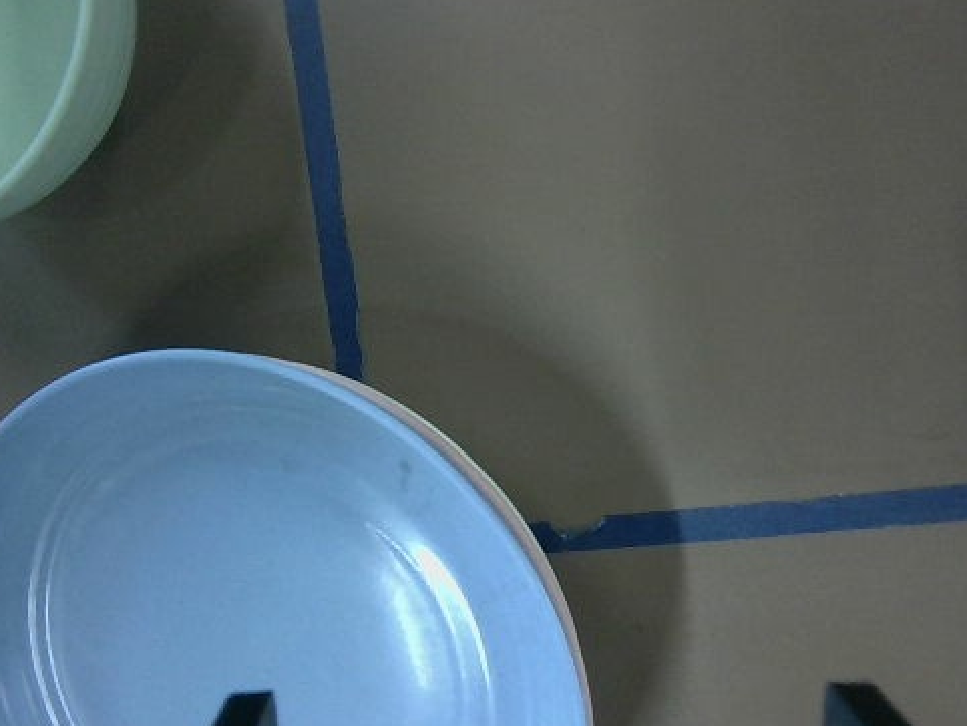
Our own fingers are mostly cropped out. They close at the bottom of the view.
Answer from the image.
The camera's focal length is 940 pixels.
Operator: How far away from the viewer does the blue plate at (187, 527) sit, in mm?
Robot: 289
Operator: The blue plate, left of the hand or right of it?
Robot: left
